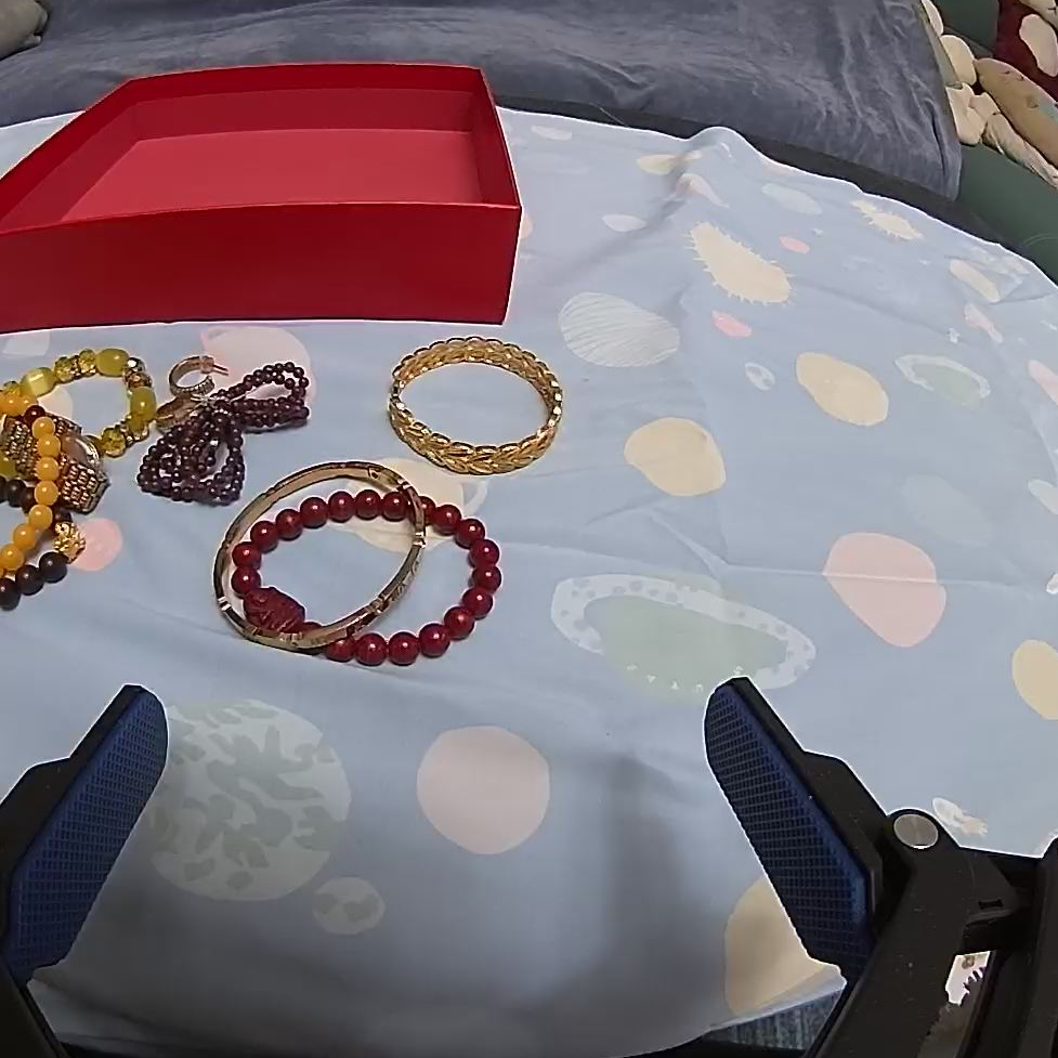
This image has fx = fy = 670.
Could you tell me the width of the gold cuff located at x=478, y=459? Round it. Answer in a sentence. The gold cuff located at x=478, y=459 is approximately 6 centimeters in width.
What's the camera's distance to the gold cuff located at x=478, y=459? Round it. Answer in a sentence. The z-distance from the camera to the gold cuff located at x=478, y=459 is 20 centimeters.
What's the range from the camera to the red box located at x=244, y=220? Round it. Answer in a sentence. By my estimate, the red box located at x=244, y=220 is 21 centimeters from the camera.
